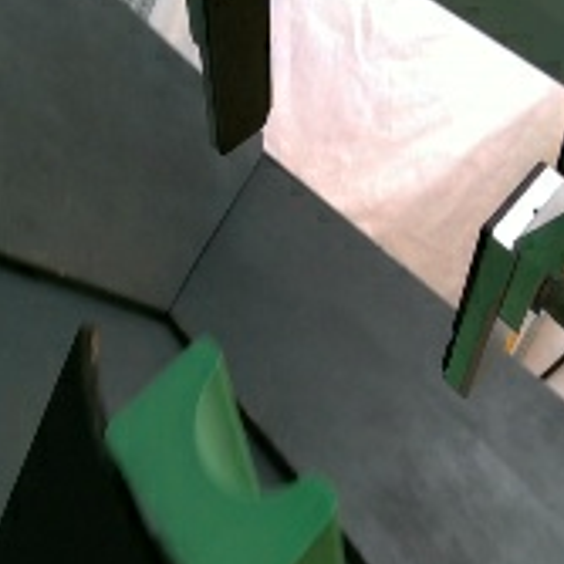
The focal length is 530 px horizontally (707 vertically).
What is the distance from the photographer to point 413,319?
46.1cm

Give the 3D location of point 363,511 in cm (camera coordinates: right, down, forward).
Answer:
(5.5, 11.8, 35.1)

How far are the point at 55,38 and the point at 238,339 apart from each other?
0.223m

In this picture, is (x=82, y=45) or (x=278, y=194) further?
(x=278, y=194)

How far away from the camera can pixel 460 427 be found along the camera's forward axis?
1.283 feet

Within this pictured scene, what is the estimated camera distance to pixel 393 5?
2.296 feet

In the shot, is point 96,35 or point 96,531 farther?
point 96,35

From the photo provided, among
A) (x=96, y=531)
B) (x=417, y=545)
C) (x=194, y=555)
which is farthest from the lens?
(x=417, y=545)

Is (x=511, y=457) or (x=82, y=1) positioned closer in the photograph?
(x=511, y=457)

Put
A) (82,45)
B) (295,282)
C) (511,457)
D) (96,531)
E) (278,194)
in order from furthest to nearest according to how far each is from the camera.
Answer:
(278,194), (295,282), (82,45), (511,457), (96,531)

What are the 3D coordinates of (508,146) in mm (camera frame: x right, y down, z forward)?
(247, -110, 573)

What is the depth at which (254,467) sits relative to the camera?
1.209ft

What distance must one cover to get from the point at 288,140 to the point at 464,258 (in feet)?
0.915

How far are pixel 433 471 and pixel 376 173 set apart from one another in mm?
344

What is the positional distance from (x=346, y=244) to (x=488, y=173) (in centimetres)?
18.2

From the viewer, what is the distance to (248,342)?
1.473 feet

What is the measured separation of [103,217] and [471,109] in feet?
1.362

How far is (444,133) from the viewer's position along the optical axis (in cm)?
61.7

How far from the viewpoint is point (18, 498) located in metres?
0.170

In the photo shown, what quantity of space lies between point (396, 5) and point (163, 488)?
66.7cm

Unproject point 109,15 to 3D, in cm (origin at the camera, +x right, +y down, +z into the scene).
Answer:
(-14.6, -17.0, 46.9)

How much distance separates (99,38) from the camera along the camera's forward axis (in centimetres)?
45.5

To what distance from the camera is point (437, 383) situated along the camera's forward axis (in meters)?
0.417
